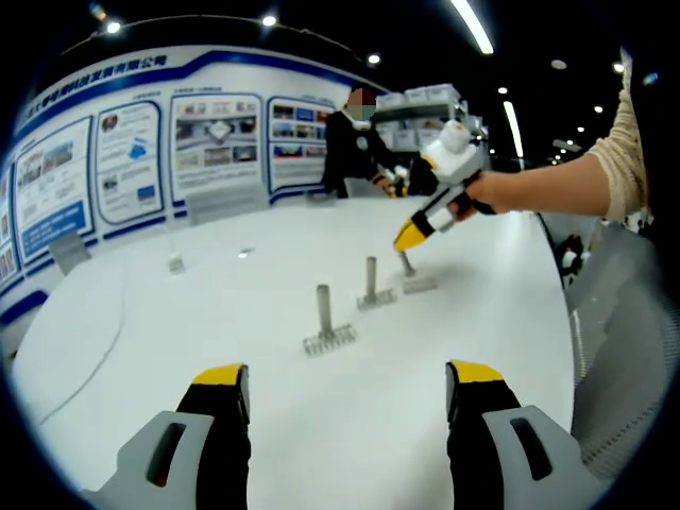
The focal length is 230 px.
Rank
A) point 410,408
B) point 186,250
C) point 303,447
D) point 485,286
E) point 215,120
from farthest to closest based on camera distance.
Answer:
point 215,120
point 186,250
point 485,286
point 410,408
point 303,447

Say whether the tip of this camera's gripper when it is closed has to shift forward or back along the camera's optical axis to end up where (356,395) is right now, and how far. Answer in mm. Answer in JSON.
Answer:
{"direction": "forward", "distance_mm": 36}

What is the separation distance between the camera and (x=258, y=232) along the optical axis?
0.641 meters

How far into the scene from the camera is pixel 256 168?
77.80 inches

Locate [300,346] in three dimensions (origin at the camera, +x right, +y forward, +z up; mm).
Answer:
(-43, 206, -84)

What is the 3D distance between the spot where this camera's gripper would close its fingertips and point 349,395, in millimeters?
58

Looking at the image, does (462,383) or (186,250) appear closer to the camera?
(462,383)

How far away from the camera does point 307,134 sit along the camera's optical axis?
223.5cm

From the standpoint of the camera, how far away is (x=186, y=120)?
1338mm

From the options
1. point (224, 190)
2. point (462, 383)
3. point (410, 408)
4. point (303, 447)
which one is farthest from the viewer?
point (224, 190)

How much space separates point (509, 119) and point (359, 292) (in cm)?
439.5

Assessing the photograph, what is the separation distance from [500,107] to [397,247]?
14.397ft

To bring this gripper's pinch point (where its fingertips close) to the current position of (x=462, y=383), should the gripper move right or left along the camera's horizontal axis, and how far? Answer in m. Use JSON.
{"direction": "right", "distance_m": 0.049}

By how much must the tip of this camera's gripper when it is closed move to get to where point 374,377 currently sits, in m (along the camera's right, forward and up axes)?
(0.022, 0.053, -0.039)

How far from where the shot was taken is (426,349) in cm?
19.5

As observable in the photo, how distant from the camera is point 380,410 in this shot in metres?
0.137

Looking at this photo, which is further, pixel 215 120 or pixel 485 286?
pixel 215 120

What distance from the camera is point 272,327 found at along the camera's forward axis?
0.232 meters

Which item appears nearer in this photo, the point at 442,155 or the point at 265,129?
the point at 442,155

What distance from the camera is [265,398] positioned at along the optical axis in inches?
5.71

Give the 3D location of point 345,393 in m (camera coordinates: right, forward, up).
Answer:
(0.002, 0.154, -0.104)

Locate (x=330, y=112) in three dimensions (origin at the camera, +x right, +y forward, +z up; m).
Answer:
(-0.158, 2.329, 1.821)

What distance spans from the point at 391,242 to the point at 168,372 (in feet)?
1.589

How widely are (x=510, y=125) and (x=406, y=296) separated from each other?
4.288 m

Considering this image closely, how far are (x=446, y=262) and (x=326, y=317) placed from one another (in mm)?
284

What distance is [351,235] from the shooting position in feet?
1.885

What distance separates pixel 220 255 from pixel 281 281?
0.221 metres
